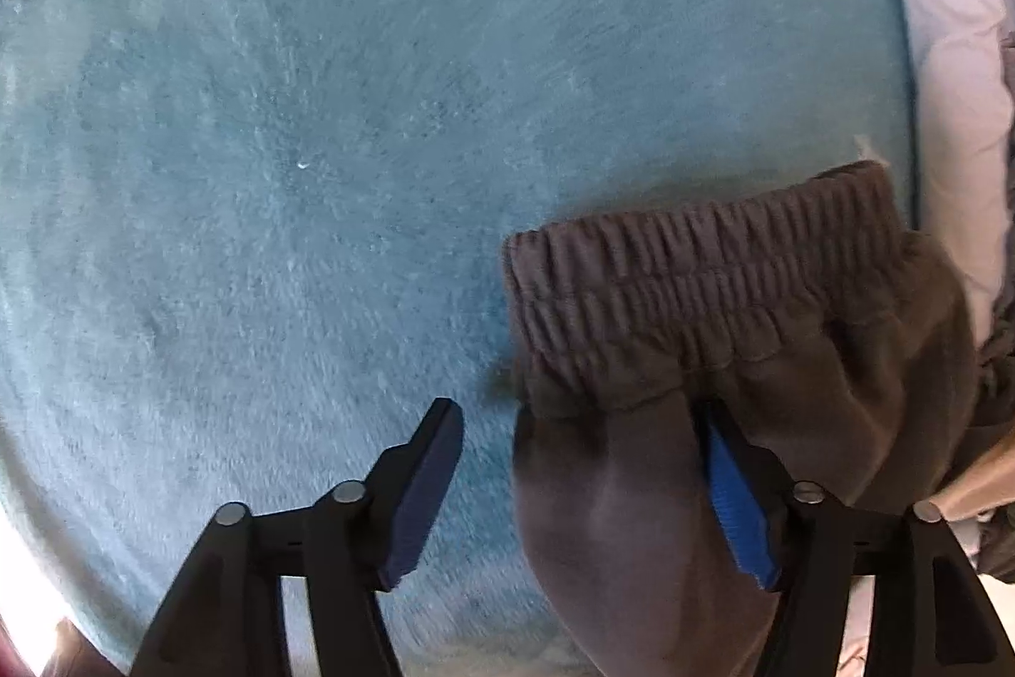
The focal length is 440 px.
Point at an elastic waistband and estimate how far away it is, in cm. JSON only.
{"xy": [603, 277], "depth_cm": 10.8}
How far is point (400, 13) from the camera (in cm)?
9.0
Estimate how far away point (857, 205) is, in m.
0.115
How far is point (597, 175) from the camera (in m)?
0.126
